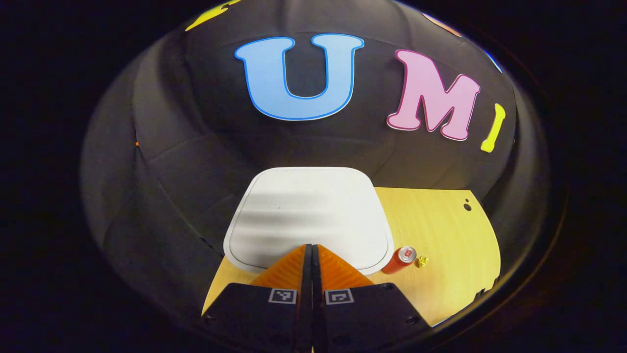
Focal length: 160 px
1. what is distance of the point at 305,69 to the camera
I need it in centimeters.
29.4
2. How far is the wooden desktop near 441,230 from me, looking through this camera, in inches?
17.4
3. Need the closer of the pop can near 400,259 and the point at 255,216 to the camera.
point at 255,216
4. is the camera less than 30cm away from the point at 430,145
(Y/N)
N
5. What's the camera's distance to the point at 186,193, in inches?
20.1
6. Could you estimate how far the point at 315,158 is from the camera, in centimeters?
54.3
